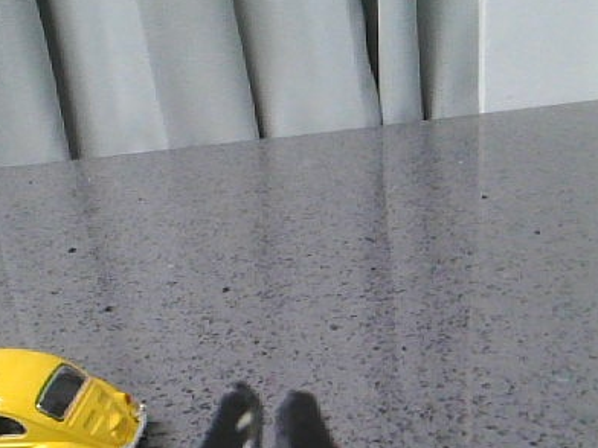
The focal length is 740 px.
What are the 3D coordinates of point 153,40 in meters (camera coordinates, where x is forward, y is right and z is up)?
(0.602, -0.118, 0.148)

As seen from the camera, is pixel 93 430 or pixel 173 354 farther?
pixel 173 354

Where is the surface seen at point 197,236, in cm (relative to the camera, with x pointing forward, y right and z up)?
(45.2, -6.2, -0.8)

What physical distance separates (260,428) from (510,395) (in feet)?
0.673

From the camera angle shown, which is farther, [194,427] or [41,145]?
[41,145]

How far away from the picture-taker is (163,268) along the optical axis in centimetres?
41.4

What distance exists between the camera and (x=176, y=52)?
0.609 metres

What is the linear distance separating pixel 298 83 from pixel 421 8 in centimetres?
11.6

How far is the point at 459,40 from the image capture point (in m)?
0.635

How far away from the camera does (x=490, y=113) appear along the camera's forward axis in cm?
64.9

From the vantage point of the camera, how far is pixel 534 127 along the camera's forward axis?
596mm

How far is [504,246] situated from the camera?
1.317 feet

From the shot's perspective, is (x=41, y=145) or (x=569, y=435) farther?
(x=41, y=145)

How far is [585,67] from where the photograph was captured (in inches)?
25.03

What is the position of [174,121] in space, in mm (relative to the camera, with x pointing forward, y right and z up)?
(632, -106, 87)

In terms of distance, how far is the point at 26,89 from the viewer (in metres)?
0.614

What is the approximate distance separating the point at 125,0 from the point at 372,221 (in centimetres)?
29.1

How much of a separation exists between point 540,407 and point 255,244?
0.204 m

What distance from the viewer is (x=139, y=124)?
0.637m

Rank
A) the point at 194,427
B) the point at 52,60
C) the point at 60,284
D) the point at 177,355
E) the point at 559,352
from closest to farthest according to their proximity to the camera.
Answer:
the point at 194,427, the point at 559,352, the point at 177,355, the point at 60,284, the point at 52,60

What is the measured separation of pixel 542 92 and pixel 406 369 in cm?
41.5

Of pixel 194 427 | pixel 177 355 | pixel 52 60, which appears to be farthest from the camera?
pixel 52 60

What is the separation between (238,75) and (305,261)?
27.1cm
